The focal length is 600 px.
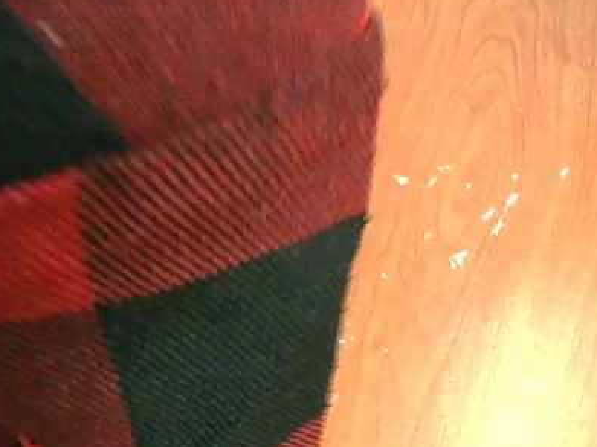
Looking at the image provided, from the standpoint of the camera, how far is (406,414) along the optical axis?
26.7 cm

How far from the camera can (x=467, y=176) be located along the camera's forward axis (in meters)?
0.330

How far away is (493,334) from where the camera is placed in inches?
11.38

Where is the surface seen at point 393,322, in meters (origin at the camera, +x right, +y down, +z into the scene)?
(0.046, 0.048, 0.286)

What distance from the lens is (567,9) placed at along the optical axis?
0.401 meters

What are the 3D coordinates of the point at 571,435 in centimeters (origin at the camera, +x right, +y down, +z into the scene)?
(13.1, 10.2, 27.0)

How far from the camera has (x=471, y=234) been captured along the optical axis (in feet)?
1.028

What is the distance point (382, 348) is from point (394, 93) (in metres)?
0.153

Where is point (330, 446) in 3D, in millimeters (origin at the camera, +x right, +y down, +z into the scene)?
(14, 99, 257)

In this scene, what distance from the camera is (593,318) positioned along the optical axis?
0.299 m

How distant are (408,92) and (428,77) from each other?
1.9 centimetres

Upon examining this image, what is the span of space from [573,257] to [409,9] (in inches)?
7.24

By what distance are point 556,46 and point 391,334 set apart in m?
0.231

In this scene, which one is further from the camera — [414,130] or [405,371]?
[414,130]

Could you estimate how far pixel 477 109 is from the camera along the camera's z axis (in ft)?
1.157

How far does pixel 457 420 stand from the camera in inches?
10.54

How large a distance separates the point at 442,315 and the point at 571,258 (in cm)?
8.5

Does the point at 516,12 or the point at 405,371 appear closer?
the point at 405,371

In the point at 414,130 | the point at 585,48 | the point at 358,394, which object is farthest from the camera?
the point at 585,48

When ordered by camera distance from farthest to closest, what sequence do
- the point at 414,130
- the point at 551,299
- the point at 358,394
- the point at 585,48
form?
the point at 585,48 > the point at 414,130 > the point at 551,299 > the point at 358,394

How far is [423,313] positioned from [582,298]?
90 mm

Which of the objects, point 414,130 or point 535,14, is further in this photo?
point 535,14

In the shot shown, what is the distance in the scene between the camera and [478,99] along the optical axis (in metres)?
0.356
